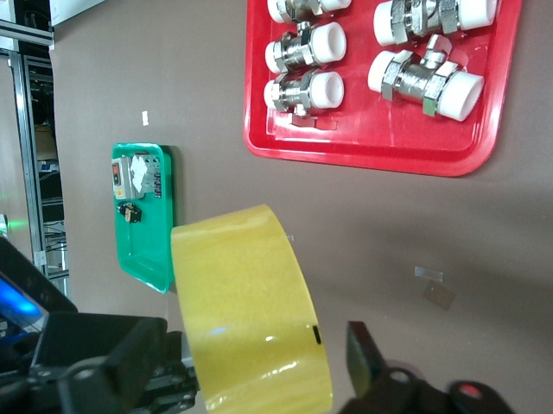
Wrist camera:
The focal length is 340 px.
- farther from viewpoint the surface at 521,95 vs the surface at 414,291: The surface at 414,291
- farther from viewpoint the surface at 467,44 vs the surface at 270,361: The surface at 467,44
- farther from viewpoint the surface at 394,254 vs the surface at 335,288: The surface at 335,288
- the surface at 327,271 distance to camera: 469 mm
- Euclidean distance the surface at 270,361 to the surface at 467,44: 338 mm
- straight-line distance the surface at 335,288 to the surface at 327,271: 26 mm
